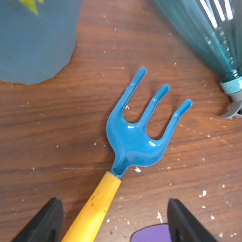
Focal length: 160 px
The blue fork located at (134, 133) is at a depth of 17.9 centimeters.
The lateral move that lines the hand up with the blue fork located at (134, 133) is 2.4 centimeters right.
